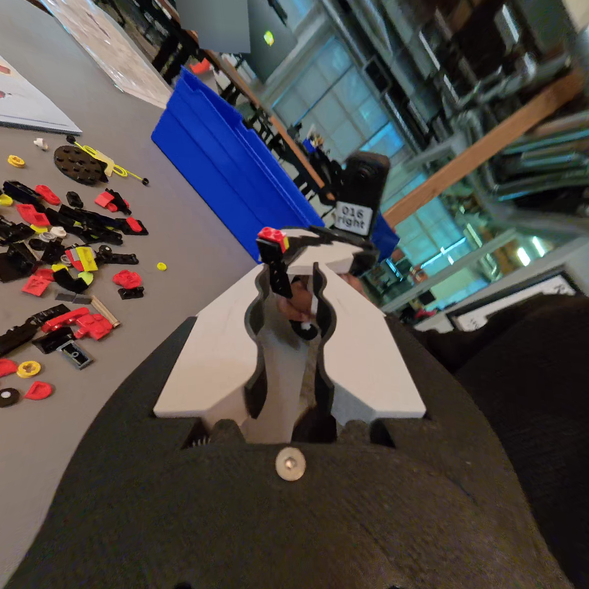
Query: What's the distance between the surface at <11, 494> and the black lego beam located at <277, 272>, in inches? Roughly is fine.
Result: I'd say 6 in.
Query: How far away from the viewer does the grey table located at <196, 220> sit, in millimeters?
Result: Roughly 333 mm from the viewpoint.
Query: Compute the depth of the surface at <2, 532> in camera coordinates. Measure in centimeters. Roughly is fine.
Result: The depth is 9 cm.
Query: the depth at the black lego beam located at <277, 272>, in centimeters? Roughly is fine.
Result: 16 cm or so.
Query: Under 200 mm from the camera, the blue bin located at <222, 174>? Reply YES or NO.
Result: NO
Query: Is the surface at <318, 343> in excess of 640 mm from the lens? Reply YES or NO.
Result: NO
